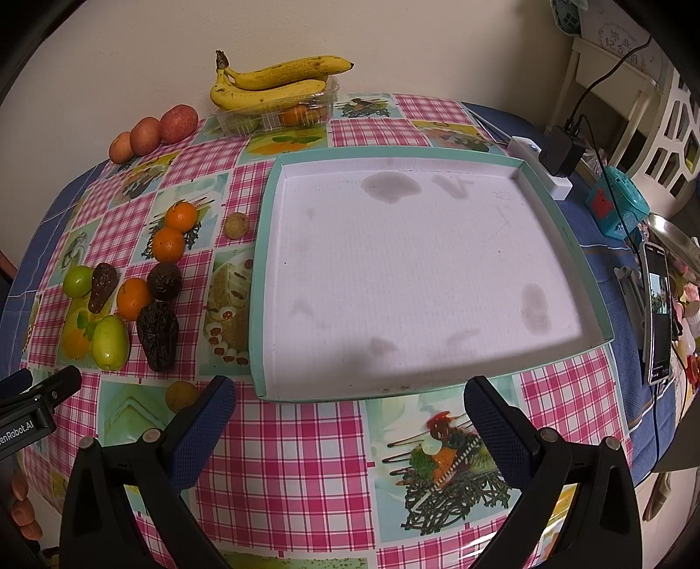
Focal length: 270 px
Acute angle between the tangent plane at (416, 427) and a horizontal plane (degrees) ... 0 degrees
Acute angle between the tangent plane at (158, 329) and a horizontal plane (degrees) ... 43 degrees
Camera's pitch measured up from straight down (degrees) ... 31 degrees
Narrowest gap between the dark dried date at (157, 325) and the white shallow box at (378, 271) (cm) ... 7 cm
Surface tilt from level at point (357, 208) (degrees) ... 1 degree
